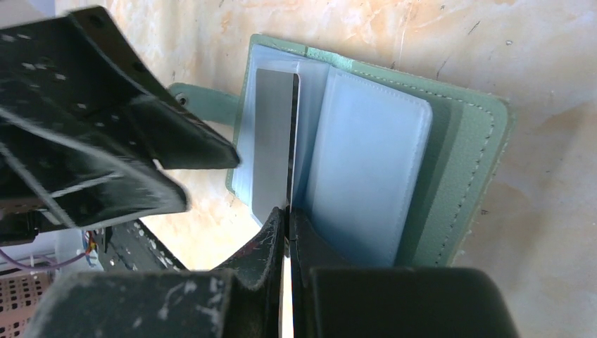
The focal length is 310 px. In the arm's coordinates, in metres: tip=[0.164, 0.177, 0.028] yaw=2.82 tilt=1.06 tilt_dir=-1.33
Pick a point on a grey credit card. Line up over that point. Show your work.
Grey credit card: at (277, 84)
Going straight down, the gripper lands at: (318, 208)
Gap right in the picture ~ -0.004 m
Gap up in the picture ~ 0.062 m
Picture right, in the arm's axes = (cos(yaw), sin(yaw)) = (cos(2.82), sin(2.82)) = (-0.949, 0.316)
Picture up, in the arm's axes = (-sin(yaw), cos(yaw)) = (-0.316, -0.949)
Move = gap right * picture right + gap up * picture up = -0.004 * (-0.949, 0.316) + 0.062 * (-0.316, -0.949) = (-0.016, -0.060) m
Target = tip + move = (0.164, 0.177) + (-0.016, -0.060) = (0.148, 0.117) m
Length of the move = sqrt((-0.016)**2 + (-0.060)**2) = 0.062 m
Lined up before moving (within 0.02 m)? 0.062 >= 0.02, so no
